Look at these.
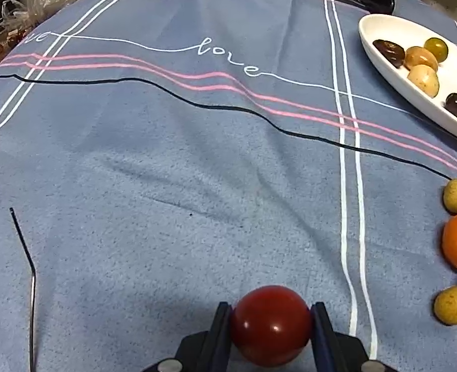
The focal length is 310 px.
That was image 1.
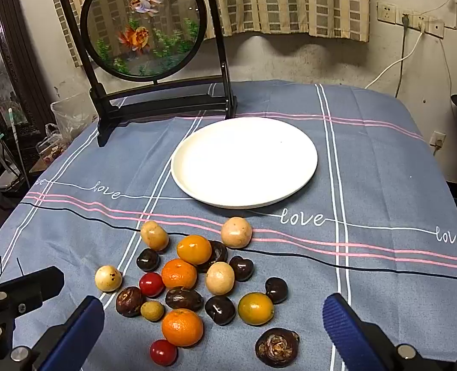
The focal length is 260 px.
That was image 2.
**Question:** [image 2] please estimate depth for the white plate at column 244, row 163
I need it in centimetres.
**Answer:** The depth at the white plate at column 244, row 163 is 48.4 centimetres.

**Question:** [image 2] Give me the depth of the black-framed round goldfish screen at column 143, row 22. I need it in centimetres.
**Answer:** The distance from the camera to the black-framed round goldfish screen at column 143, row 22 is 48.2 centimetres.

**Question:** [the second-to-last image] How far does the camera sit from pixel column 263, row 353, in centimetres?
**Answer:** The depth of pixel column 263, row 353 is 9.6 centimetres.

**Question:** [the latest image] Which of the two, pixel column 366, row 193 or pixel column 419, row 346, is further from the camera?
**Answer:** Of pixel column 366, row 193 and pixel column 419, row 346, the one farther from the camera is pixel column 366, row 193.

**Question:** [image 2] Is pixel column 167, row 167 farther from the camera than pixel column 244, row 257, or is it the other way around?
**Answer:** Ranking pixel column 167, row 167 and pixel column 244, row 257 by depth, the farther comes out as pixel column 167, row 167.

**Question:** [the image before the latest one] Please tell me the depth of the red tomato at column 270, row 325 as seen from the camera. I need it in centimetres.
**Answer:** The red tomato at column 270, row 325 appears at a camera distance of 9.7 centimetres.

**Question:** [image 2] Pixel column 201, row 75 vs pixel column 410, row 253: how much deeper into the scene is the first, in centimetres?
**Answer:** The depth of pixel column 201, row 75 minus the depth of pixel column 410, row 253 comes out to 94.3 centimetres.

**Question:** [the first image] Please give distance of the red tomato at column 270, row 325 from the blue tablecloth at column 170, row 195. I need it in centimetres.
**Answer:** As the crow flies, the red tomato at column 270, row 325 to the blue tablecloth at column 170, row 195 is 11.0 centimetres.

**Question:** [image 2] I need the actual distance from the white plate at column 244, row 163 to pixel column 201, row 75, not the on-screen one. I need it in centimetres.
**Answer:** The direct distance between the white plate at column 244, row 163 and pixel column 201, row 75 works out to 92.3 centimetres.

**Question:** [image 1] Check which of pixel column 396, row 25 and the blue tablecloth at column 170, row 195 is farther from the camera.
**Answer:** Of pixel column 396, row 25 and the blue tablecloth at column 170, row 195, the one farther from the camera is pixel column 396, row 25.

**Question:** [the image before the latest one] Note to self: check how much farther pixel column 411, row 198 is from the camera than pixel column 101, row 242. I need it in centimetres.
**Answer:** From the camera, pixel column 411, row 198 is more distant than pixel column 101, row 242 by 4.4 centimetres.

